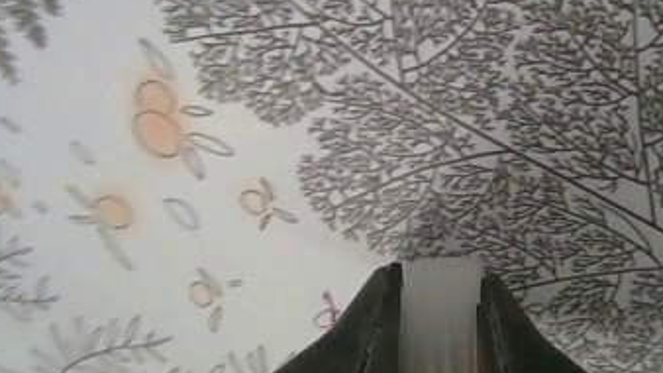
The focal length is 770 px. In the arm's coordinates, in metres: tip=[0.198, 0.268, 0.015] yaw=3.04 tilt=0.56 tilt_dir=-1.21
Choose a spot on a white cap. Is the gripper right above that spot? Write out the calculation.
White cap: at (442, 346)
Where the gripper would land: (440, 288)
Error right in the image ~ 0.005 m
Error up in the image ~ -0.001 m
Image right, in the arm's axes = (cos(yaw), sin(yaw)) = (cos(3.04), sin(3.04)) = (-0.995, 0.101)
Image up, in the arm's axes = (-sin(yaw), cos(yaw)) = (-0.101, -0.995)
Move = error right * image right + error up * image up = 0.005 * (-0.995, 0.101) + (-0.001) * (-0.101, -0.995) = (-0.005, 0.002) m
New position = tip + move = (0.198, 0.268) + (-0.005, 0.002) = (0.193, 0.270) m
Distance to move = sqrt((-0.005)**2 + 0.002**2) = 0.005 m
Lined up (within 0.02 m)? 0.005 < 0.02, so yes
